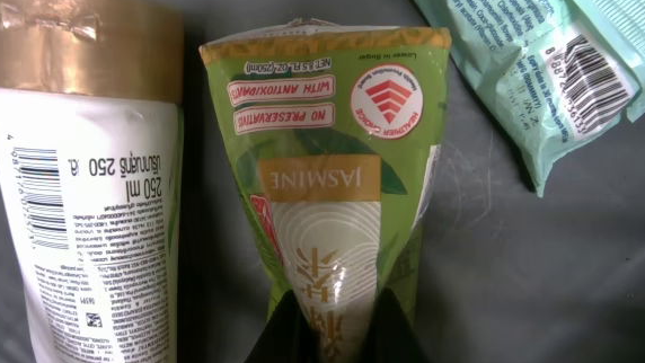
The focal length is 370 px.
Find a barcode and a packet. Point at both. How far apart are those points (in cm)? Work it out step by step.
Barcode: at (36, 161), depth ≈ 8.7 cm
Packet: at (570, 52), depth ≈ 8.6 cm
Difference across the image ≈ 13.0 cm
Depth difference = 8.7 - 8.6 = 0.1 cm
Distance = √(difference across the image² + depth difference²) = √(13.0² + 0.1²) = 13.0 cm
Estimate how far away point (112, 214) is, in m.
0.091
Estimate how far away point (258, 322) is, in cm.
13.6
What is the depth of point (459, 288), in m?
0.123
